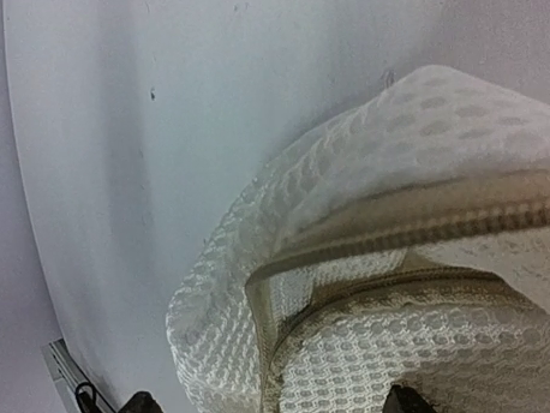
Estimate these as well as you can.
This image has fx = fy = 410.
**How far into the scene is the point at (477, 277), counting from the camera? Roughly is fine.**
76 mm.

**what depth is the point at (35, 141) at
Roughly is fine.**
333 mm.

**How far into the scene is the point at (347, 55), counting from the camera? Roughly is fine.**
97 mm.

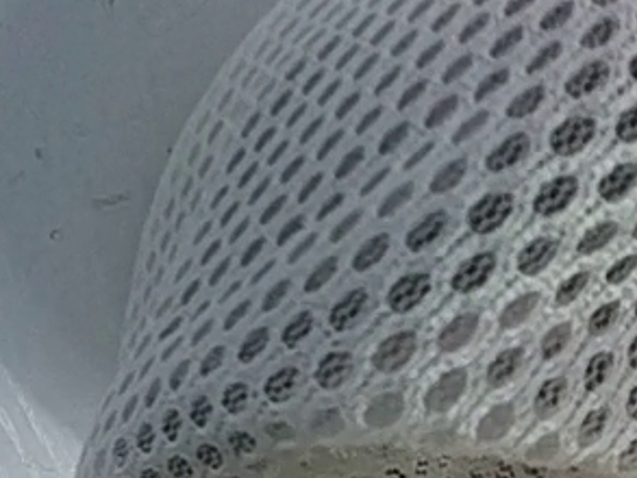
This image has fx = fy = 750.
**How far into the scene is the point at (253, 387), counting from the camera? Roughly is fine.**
74 mm.

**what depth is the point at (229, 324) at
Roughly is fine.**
79 mm.

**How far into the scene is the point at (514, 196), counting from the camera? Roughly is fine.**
67 mm.

